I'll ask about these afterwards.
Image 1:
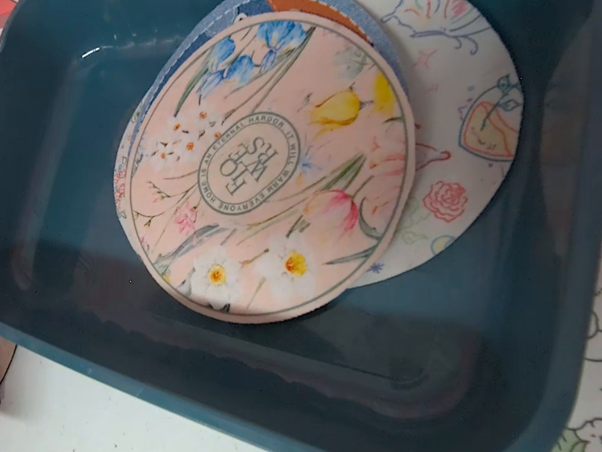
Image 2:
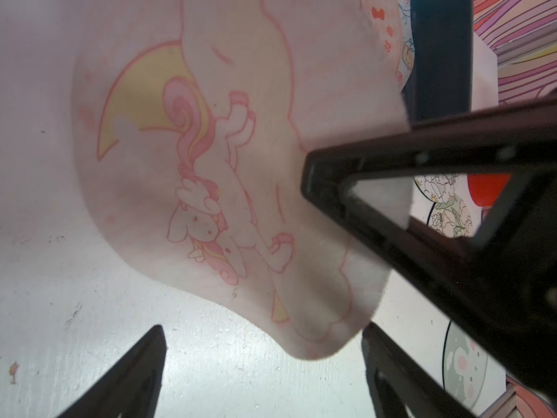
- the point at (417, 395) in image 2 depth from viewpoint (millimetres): 67
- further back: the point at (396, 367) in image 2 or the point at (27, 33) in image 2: point at (27, 33) in image 2
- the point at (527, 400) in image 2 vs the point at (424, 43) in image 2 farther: point at (527, 400) in image 2
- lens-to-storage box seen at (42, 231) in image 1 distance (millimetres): 305
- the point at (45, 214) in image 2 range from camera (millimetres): 127
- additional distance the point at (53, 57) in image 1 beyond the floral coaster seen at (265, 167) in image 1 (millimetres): 62
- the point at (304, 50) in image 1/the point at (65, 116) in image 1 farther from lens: point at (65, 116) in image 1
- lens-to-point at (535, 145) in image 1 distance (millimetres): 243
